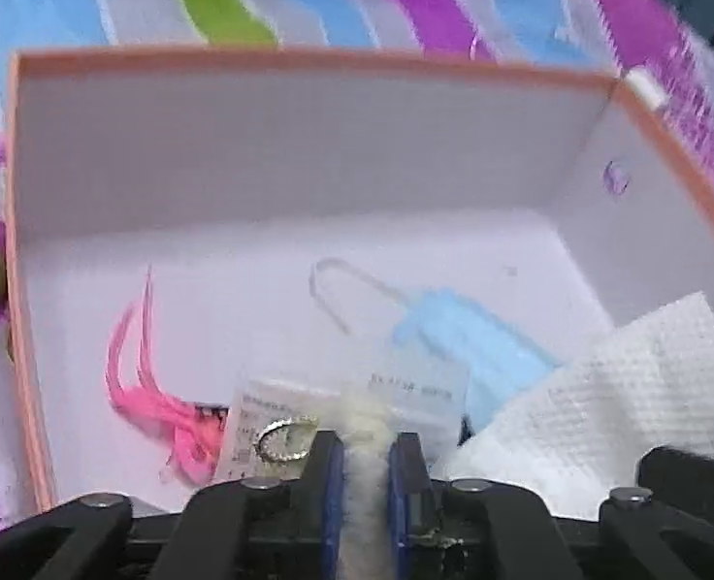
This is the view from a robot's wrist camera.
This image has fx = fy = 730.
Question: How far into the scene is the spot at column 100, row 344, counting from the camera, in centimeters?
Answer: 32.0 centimeters

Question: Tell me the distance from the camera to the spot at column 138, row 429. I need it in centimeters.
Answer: 30.1 centimeters

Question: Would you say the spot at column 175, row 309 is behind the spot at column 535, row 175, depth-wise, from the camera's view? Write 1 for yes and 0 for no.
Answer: 0

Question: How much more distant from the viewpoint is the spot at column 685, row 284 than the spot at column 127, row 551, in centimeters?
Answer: 28.7 centimeters

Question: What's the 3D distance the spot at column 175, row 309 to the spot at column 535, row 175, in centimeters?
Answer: 23.7 centimeters

